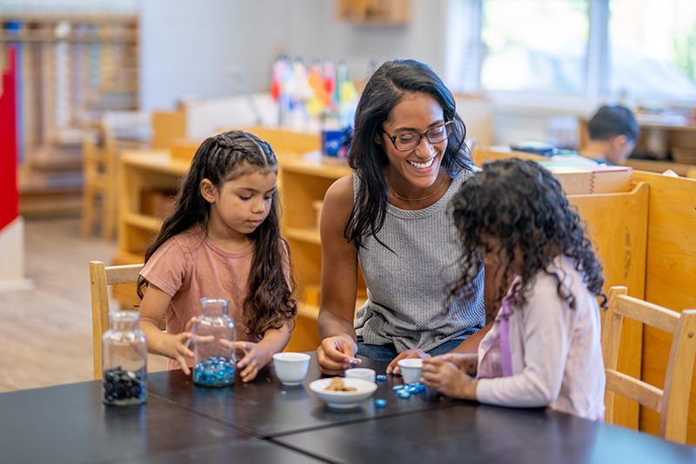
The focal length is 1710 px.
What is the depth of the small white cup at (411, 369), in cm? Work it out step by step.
Edges: (409, 358), (409, 383)
Real size: about 3.9 cm
Apparent size = 383 - 358 = 25 px
Depth = focal length * real size / apparent size = 1710 * 3.9 / 25 = 266.8 cm
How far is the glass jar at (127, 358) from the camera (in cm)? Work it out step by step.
Edges: (124, 311), (124, 405)
Real size: about 13.8 cm
Apparent size = 405 - 311 = 94 px
Depth = focal length * real size / apparent size = 1710 * 13.8 / 94 = 251.0 cm
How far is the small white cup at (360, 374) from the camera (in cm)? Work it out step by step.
Edges: (345, 371), (375, 376)
Real size: about 4.7 cm
Apparent size = sqrt((375 - 345)^2 + (376 - 371)^2) = 30 px
Depth = focal length * real size / apparent size = 1710 * 4.7 / 30 = 267.9 cm
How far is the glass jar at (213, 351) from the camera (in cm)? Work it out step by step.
Edges: (213, 298), (214, 386)
Real size: about 13.4 cm
Apparent size = sqrt((214 - 213)^2 + (386 - 298)^2) = 88 px
Depth = focal length * real size / apparent size = 1710 * 13.4 / 88 = 260.4 cm
